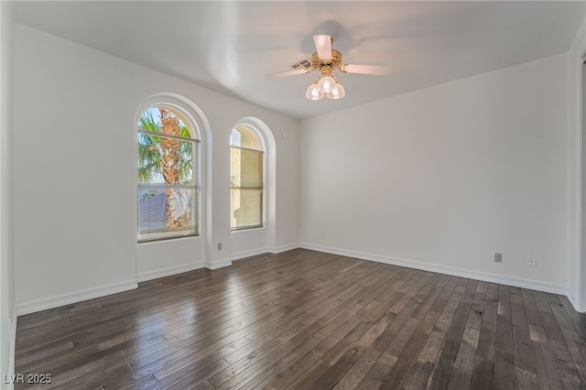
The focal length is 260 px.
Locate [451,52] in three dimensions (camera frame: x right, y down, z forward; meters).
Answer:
(1.79, -1.60, 2.91)

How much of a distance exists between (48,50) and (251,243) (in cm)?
372

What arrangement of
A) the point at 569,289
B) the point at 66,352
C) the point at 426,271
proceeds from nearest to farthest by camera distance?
the point at 66,352 < the point at 569,289 < the point at 426,271

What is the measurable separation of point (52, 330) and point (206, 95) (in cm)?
330

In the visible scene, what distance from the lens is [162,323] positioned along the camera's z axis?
2.38m

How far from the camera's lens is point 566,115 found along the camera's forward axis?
300 cm

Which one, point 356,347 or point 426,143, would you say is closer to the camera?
point 356,347

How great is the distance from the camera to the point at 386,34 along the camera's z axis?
99.7 inches

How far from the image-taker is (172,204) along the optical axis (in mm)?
3873

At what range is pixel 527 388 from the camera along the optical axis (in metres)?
1.61

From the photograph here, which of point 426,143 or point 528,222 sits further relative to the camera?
point 426,143

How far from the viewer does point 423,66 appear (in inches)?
126

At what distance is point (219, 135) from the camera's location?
4.17 metres

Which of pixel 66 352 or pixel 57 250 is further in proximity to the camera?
pixel 57 250

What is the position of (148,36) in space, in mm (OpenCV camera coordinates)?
(-1462, -1611, 2621)

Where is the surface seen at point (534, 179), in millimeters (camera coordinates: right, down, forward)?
(2973, -186, 3186)

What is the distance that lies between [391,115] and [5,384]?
4.90 metres

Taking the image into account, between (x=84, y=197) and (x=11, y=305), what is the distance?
1191 millimetres

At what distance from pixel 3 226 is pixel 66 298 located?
6.05ft

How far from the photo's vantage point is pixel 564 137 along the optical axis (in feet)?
9.88

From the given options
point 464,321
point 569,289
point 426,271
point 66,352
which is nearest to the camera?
point 66,352

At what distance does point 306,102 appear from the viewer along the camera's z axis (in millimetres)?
4480

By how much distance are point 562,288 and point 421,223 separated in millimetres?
1661
